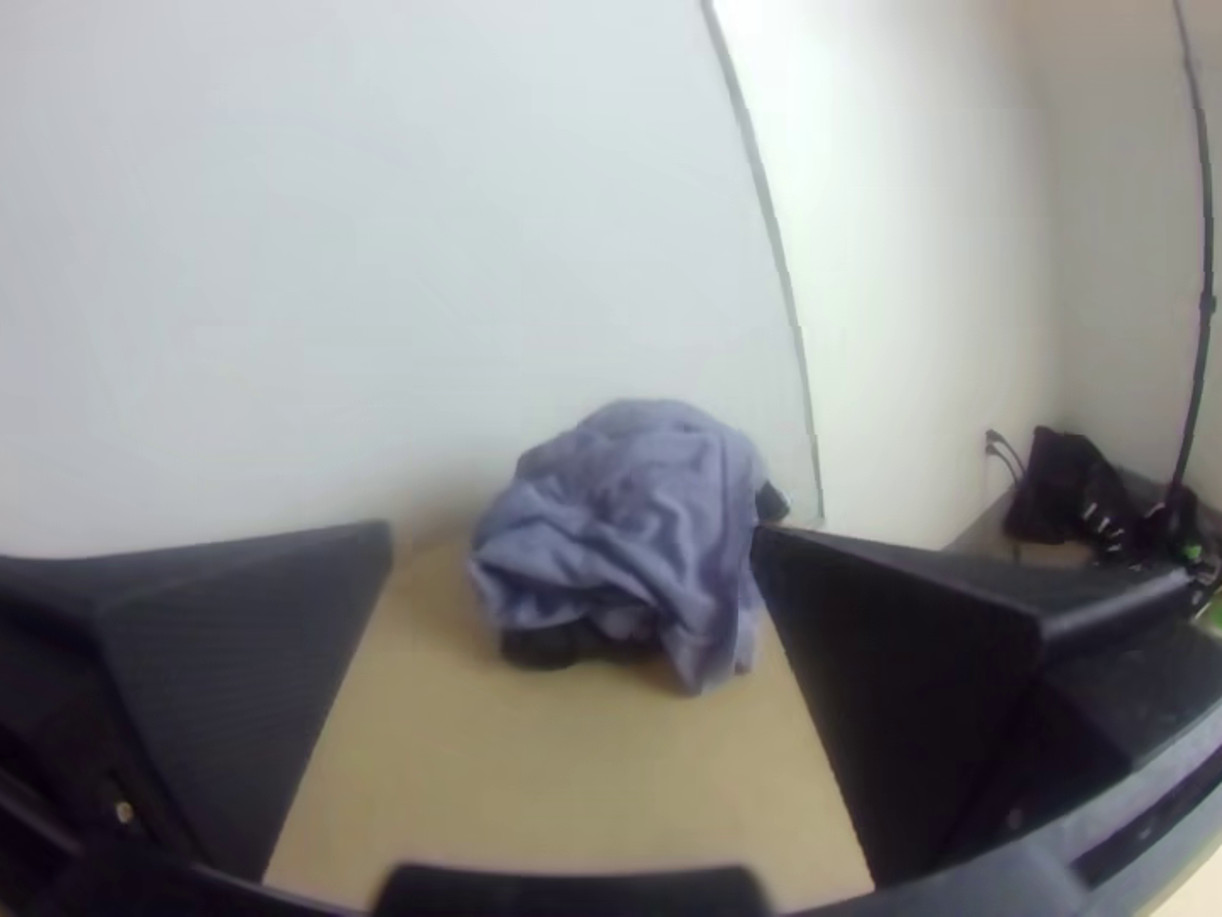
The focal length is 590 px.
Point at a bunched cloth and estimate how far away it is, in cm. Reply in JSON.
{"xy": [635, 528], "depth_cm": 37.7}
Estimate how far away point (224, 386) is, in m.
0.57
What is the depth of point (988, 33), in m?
0.84
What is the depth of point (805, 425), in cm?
88.1
